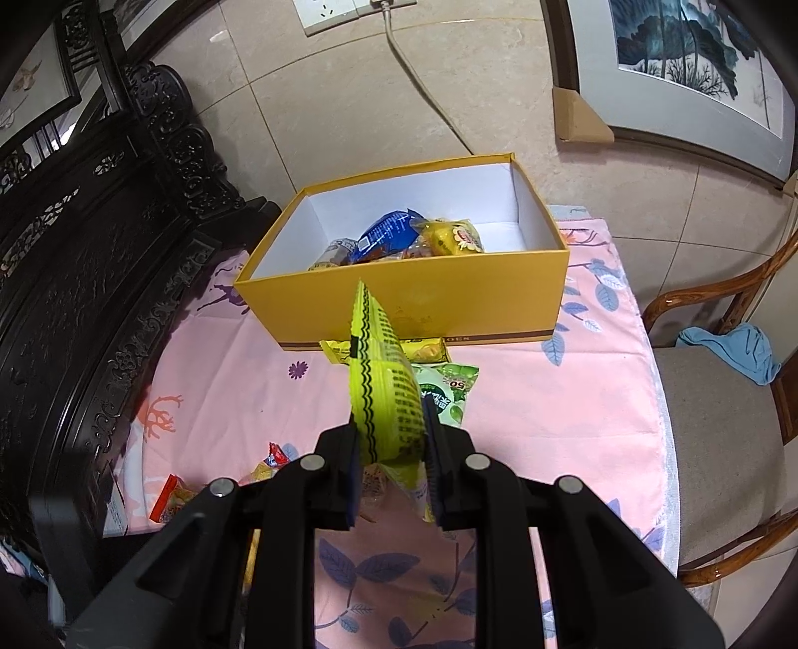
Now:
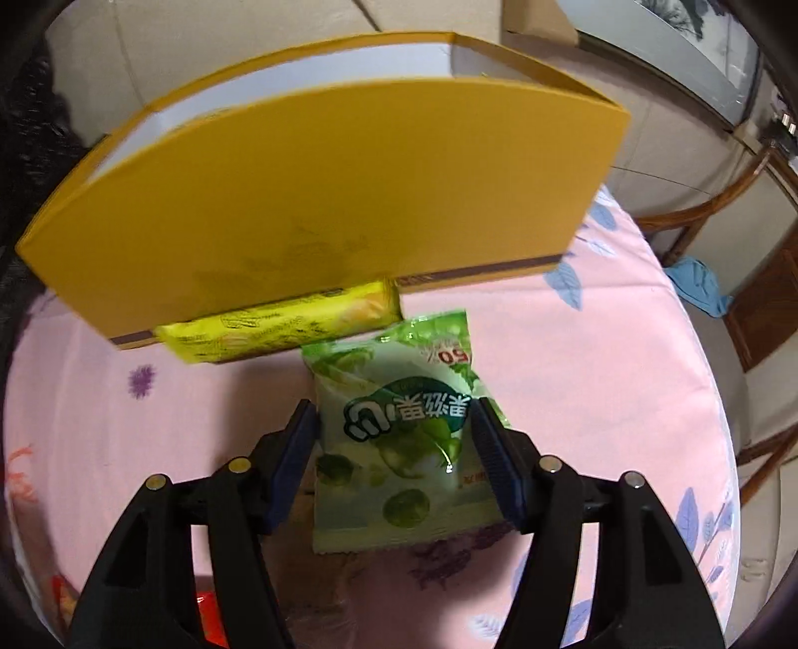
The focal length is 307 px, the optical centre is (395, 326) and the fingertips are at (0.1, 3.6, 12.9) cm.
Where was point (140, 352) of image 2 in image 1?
[298, 354]
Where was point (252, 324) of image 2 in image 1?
[372, 348]
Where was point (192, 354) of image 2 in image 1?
[337, 358]
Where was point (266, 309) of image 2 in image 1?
[380, 342]
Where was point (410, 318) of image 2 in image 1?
[451, 360]
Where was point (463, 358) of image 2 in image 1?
[461, 387]
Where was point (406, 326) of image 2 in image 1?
[447, 365]
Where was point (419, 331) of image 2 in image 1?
[450, 369]
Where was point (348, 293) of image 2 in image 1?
[422, 342]
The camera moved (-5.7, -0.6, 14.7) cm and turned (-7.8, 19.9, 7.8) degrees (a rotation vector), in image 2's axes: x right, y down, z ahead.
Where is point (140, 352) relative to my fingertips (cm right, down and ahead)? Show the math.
Same point in image 1: (298, 354)
Lens distortion: too large to triangulate
Estimated depth ≈ 16.1 cm
Right of the camera ≈ -18.1 cm
Down from the camera ≈ 1.8 cm
From the fingertips = (right, down, depth) − fingertips = (-18.1, 1.8, 16.1) − (0.1, 3.6, 12.9) = (-18.2, -1.8, 3.2) cm
Is that point where the fingertips would close? no
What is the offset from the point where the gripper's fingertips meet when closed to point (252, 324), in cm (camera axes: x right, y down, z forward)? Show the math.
Same point in image 1: (372, 348)
Lens distortion: small
With the camera's turn undone = (372, 348) rotated by (7.8, -19.9, -7.8) degrees = (258, 317)
Shift in y = 317 − 324 = -7 px, too small to triangulate
Estimated depth ≈ 13.9 cm
Right of the camera ≈ -7.1 cm
Down from the camera ≈ -0.1 cm
From the fingertips = (right, down, depth) − fingertips = (-7.1, -0.1, 13.9) − (0.1, 3.6, 12.9) = (-7.2, -3.7, 1.0) cm
Is that point where the fingertips would close? no
